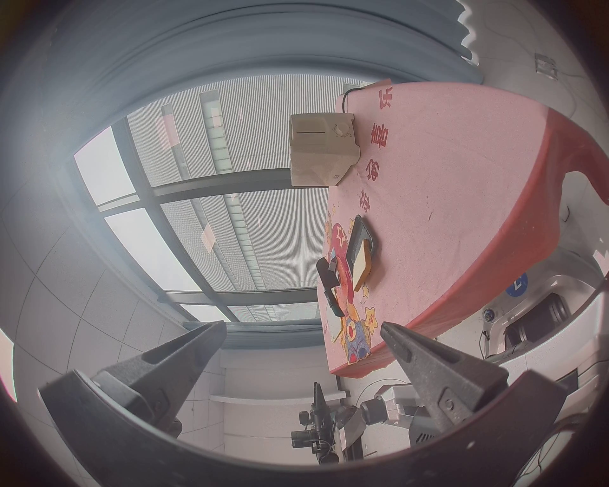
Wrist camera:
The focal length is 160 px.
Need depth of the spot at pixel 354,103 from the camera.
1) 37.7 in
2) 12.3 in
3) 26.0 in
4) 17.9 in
2)
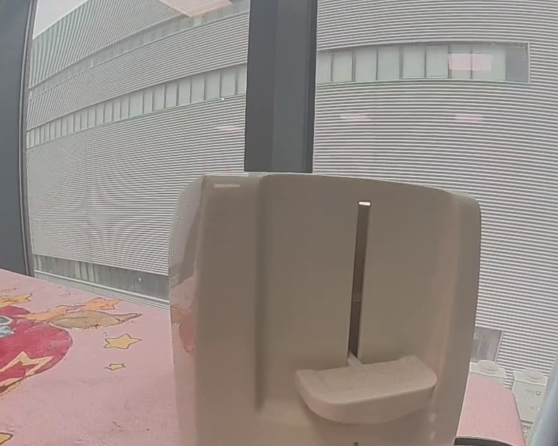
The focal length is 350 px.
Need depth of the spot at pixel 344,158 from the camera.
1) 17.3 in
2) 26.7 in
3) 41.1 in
2)
